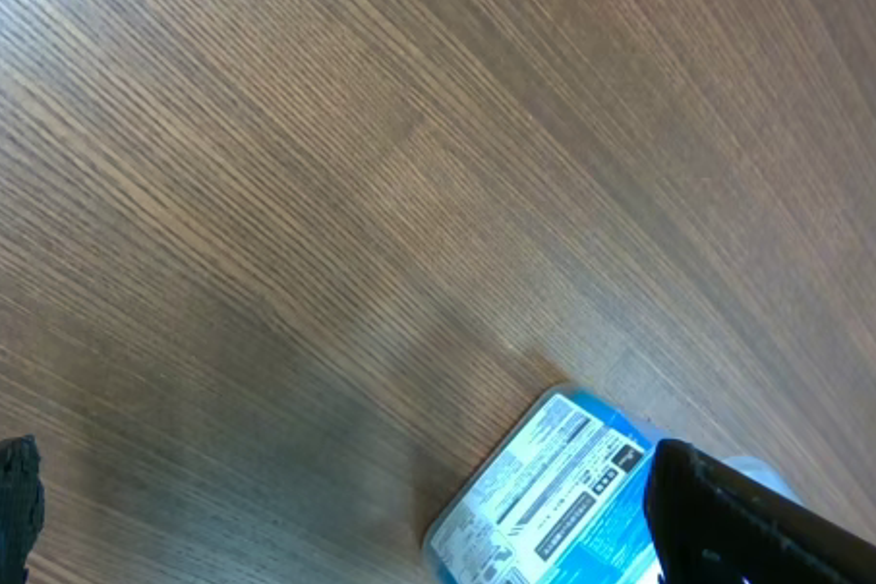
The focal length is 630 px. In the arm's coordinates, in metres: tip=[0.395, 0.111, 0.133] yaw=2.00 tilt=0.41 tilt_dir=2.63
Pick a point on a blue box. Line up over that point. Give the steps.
Blue box: pixel (550, 499)
Going straight down, the gripper lands at: (212, 259)
Offset right in the picture: about 0.133 m
Offset up in the picture: about -0.107 m
Picture right, in the arm's axes = (cos(yaw), sin(yaw)) = (cos(2.00), sin(2.00)) = (-0.416, 0.909)
Picture up, in the arm's axes = (-sin(yaw), cos(yaw)) = (-0.909, -0.416)
Move = offset right * picture right + offset up * picture up = 0.133 * (-0.416, 0.909) + (-0.107) * (-0.909, -0.416) = (0.042, 0.165) m
Target = tip + move = (0.395, 0.111) + (0.042, 0.165) = (0.437, 0.276) m
Length of the move = sqrt(0.042^2 + 0.165^2) = 0.170 m
Lined up before moving (within 0.02 m)? 0.170 >= 0.02, so no
